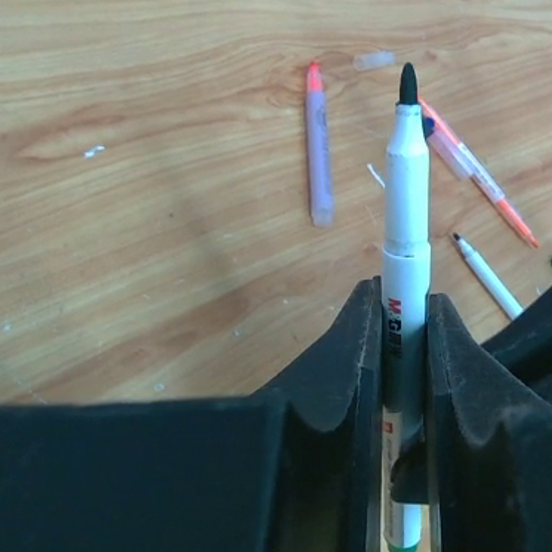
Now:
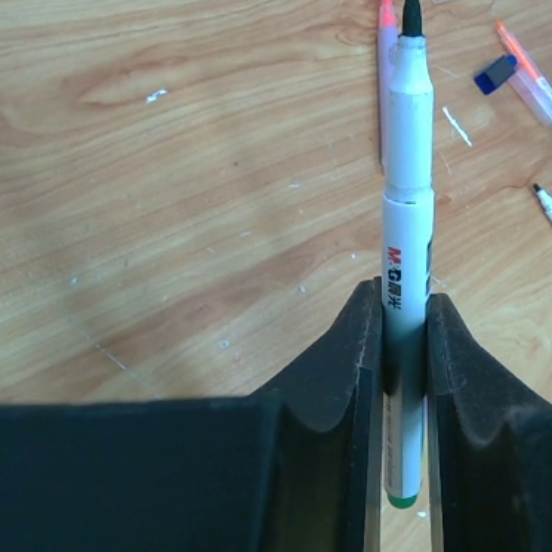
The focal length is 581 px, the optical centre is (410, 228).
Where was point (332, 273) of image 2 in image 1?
[265, 317]
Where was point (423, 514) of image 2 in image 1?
hidden
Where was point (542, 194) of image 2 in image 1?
[462, 243]
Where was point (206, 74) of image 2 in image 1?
[143, 132]
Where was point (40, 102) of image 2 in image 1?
out of view
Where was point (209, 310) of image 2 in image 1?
[144, 354]
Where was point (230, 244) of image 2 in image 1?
[165, 291]
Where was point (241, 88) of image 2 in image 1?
[177, 145]
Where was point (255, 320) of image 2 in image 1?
[190, 363]
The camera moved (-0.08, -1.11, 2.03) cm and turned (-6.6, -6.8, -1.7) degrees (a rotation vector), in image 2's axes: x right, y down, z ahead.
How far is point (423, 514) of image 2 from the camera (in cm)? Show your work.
Same point in image 1: hidden, so can't triangulate
Estimated depth ≈ 24.5 cm
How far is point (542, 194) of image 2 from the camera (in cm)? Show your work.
Same point in image 1: (462, 243)
Lens distortion: small
With the camera's turn undone = (462, 243) rotated by (6.6, 6.8, 1.7) degrees = (533, 178)
Disparity in y = 178 - 194 = -16 px
Pixels from centre = 178 - 228 = -50 px
Depth = (focal length · move down - pixels from centre · move ahead) / disparity = (581 · (-1.11) - (-50) · 2.03) / (-16) = (-644.91 - (-101.5)) / (-16) = -543.41 / (-16) = 34.0 cm
